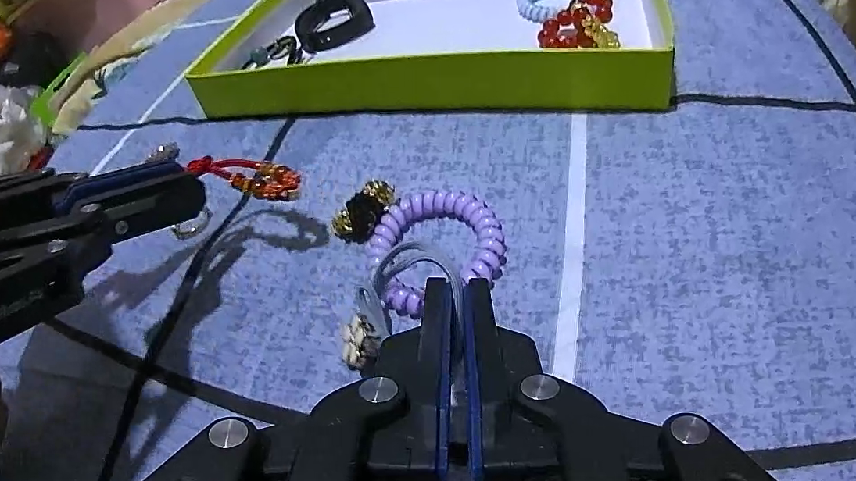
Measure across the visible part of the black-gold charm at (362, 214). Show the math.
True span ≈ 3.0 cm
Opposite edges: (340, 238), (391, 185)
Span in pixels = sqrt((391 - 340)^2 + (238 - 185)^2) = 74 px
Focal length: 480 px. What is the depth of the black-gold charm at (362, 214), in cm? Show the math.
Distance = focal length * true span / span in pixels = 480 * 3.0 / 74 = 19.5 cm
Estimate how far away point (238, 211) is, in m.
0.213
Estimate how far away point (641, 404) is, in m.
0.121
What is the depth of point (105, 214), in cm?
13.2
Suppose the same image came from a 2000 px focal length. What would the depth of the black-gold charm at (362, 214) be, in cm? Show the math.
Distance = focal length * true span / span in pixels = 2000 * 3.0 / 74 = 81.1 cm
